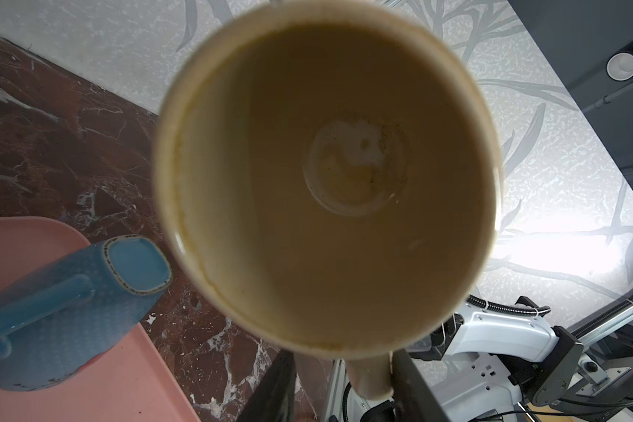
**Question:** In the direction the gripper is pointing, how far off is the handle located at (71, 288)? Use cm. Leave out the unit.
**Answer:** 6.6

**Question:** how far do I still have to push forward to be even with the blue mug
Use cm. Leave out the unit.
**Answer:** 6.2

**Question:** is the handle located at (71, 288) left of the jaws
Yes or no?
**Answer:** Yes.

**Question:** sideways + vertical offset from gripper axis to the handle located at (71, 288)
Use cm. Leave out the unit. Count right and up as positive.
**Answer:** -17.7, -2.2

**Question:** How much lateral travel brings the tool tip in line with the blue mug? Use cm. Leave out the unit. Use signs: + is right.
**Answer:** -18.1

